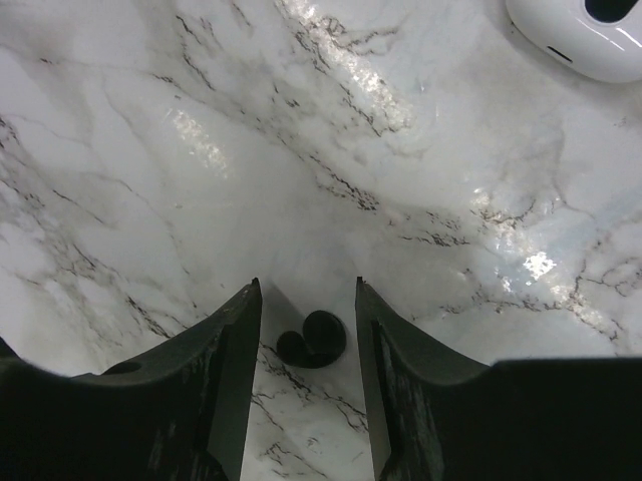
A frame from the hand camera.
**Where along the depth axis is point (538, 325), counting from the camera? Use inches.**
5.7in

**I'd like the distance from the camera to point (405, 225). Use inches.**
5.7in

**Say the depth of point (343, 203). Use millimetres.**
148mm

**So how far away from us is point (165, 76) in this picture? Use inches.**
5.9in

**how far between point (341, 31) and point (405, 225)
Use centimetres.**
7.3cm

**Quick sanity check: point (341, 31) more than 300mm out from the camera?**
no

